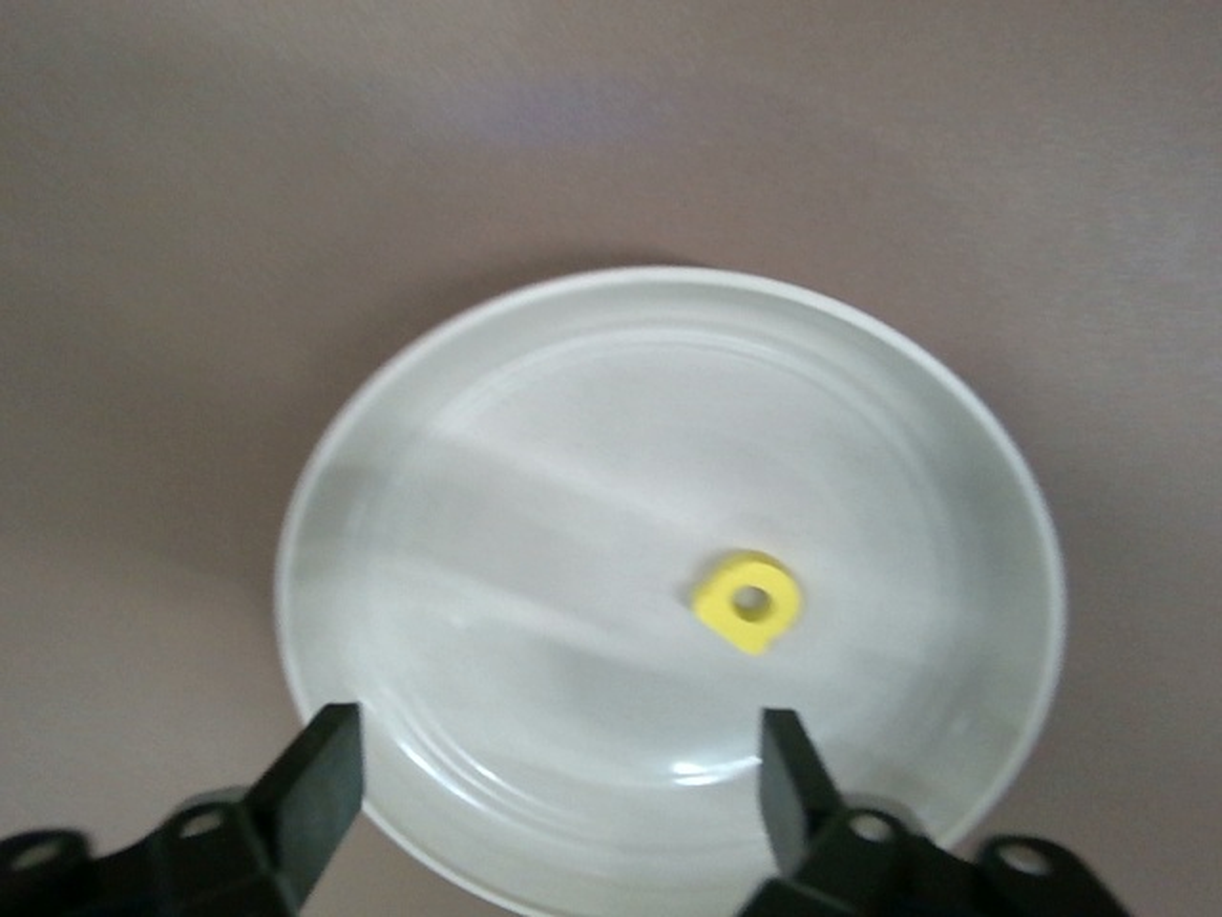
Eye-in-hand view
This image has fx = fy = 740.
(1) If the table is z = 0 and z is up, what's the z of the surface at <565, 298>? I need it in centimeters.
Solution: 2.3 cm.
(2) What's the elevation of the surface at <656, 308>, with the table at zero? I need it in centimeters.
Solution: 1.8 cm.
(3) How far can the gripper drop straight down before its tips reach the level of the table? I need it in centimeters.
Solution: 5.2 cm.
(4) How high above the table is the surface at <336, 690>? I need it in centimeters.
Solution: 2.0 cm.
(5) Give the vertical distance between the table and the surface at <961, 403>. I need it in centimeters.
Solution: 2.5 cm.
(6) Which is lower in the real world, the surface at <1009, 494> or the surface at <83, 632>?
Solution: The surface at <83, 632>.
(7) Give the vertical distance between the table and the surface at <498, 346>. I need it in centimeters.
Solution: 1.7 cm.
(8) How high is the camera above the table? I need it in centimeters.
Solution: 18.6 cm.
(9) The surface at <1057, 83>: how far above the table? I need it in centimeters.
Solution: 0.0 cm.
